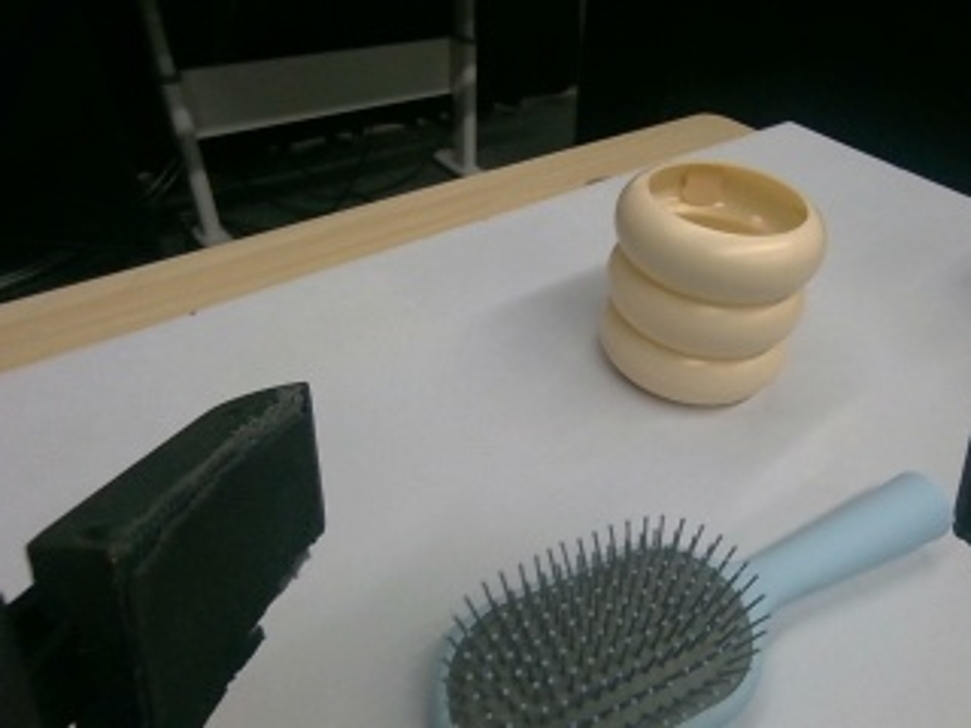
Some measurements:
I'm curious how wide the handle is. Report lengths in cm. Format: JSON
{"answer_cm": 2.6}

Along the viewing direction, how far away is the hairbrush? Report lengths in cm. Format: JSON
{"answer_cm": 21.6}

